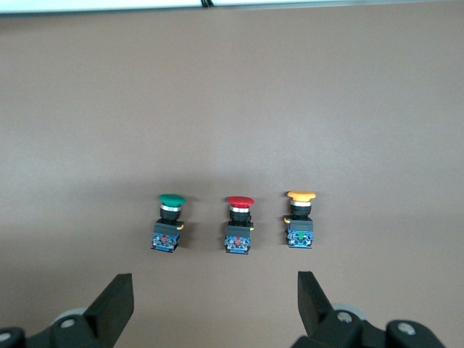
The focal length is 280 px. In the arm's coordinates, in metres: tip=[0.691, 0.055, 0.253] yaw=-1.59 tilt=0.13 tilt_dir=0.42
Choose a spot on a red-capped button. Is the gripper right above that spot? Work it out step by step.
Red-capped button: pixel (237, 202)
Where the gripper would land: (233, 218)
Gap right in the picture: about 0.006 m
Gap up in the picture: about 0.022 m
Picture right, in the arm's axes = (cos(yaw), sin(yaw)) = (cos(-1.59), sin(-1.59)) = (-0.019, -1.000)
Picture up, in the arm's axes = (-sin(yaw), cos(yaw)) = (1.000, -0.019)
Move = gap right * picture right + gap up * picture up = 0.006 * (-0.019, -1.000) + 0.022 * (1.000, -0.019) = (0.022, -0.006) m
Goal = tip + move = (0.691, 0.055) + (0.022, -0.006) = (0.713, 0.049) m
Distance to move = sqrt(0.022^2 + (-0.006)^2) = 0.023 m
Lined up (within 0.02 m)? 0.023 >= 0.02, so no
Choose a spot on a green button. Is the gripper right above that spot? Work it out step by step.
Green button: pixel (172, 201)
Where the gripper would land: (233, 218)
Gap right in the picture: about -0.084 m
Gap up in the picture: about 0.025 m
Picture right, in the arm's axes = (cos(yaw), sin(yaw)) = (cos(-1.59), sin(-1.59)) = (-0.019, -1.000)
Picture up, in the arm's axes = (-sin(yaw), cos(yaw)) = (1.000, -0.019)
Move = gap right * picture right + gap up * picture up = -0.084 * (-0.019, -1.000) + 0.025 * (1.000, -0.019) = (0.027, 0.084) m
Goal = tip + move = (0.691, 0.055) + (0.027, 0.084) = (0.718, 0.139) m
Distance to move = sqrt(0.027^2 + 0.084^2) = 0.088 m
Lined up (within 0.02 m)? 0.088 >= 0.02, so no
